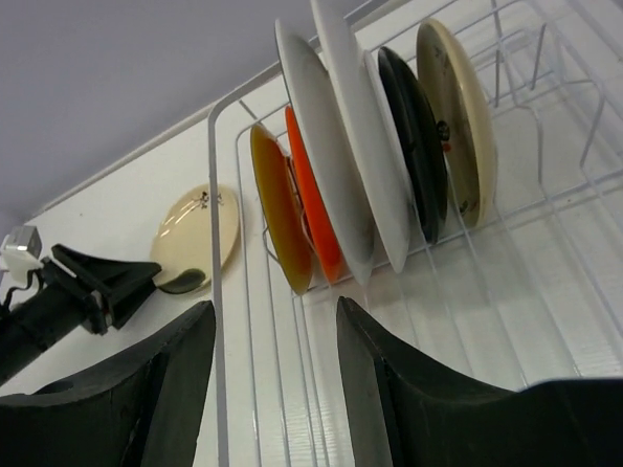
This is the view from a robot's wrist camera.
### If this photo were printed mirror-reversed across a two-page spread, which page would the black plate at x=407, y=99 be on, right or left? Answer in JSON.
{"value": "left"}

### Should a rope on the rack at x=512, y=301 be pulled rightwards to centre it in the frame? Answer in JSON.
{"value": "no"}

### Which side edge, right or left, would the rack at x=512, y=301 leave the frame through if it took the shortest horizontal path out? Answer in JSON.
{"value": "right"}

